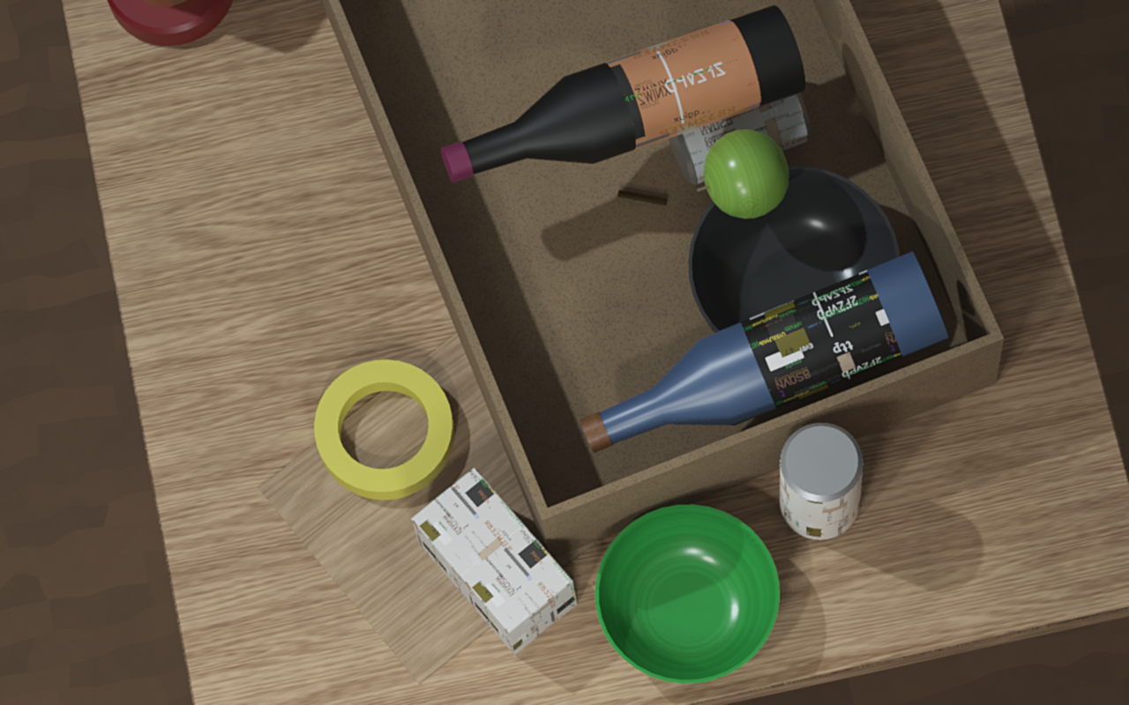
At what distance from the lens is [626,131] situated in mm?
3249

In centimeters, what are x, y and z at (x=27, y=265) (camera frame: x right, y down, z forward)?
(-58.3, -9.4, 432.6)

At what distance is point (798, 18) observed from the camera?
3.427 m

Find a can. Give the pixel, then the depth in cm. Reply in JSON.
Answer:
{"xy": [820, 480], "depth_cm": 317.6}

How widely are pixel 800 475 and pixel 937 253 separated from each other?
0.832 ft

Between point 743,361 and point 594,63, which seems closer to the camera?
point 743,361

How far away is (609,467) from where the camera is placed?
130.31 inches

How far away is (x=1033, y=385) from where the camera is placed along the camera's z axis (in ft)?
10.890

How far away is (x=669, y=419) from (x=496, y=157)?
25.8cm

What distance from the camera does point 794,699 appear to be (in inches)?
162.79

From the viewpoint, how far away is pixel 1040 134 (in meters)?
4.316

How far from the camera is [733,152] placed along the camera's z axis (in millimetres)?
3252

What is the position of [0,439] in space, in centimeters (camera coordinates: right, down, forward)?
(-60.4, 9.3, 426.6)

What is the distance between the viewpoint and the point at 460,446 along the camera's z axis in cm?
332.5

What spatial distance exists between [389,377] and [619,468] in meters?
0.206

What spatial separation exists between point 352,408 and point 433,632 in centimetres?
20.7

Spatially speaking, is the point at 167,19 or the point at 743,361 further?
the point at 167,19

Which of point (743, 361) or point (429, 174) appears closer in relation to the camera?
point (743, 361)
